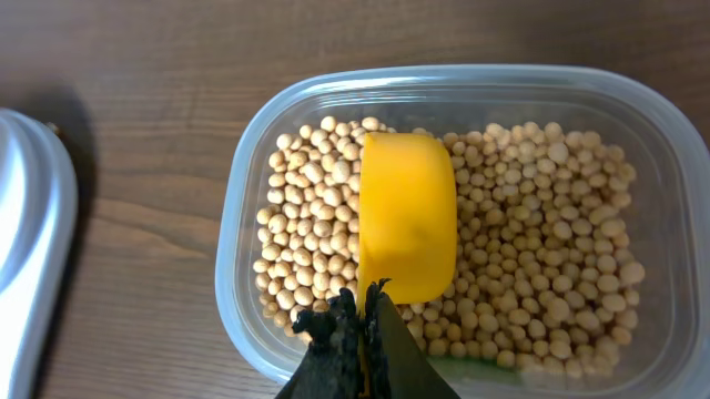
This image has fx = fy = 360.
The yellow scoop at <407, 186> and the white scale at <38, 177> are 23.1 cm apart.
The distance from the camera to the yellow scoop comes out to 11.3 cm.
The object referred to as the yellow scoop is roughly 5.5 cm long.
The real width of the yellow scoop is roughly 3.1 cm.
The camera is separated from the white scale by 21.5 cm.
